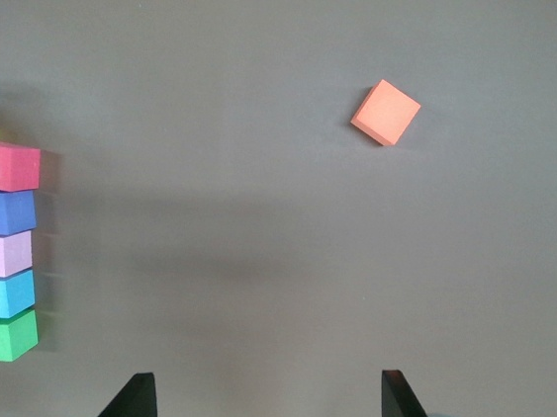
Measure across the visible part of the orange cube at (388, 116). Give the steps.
True size ≈ 6.6 cm
Edges: (364, 99), (405, 128)
Size in pixels = √((405 - 364)² + (128 - 99)²) = 50 px
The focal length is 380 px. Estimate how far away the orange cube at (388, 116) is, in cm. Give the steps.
Depth = focal length × true size / size in pixels = 380 × 6.6 / 50 = 50.2 cm
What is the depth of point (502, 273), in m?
0.599
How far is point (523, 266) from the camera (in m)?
0.596
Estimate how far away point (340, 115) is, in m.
0.554
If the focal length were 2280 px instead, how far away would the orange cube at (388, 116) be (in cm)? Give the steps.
Depth = focal length × true size / size in pixels = 2280 × 6.6 / 50 = 301.0 cm
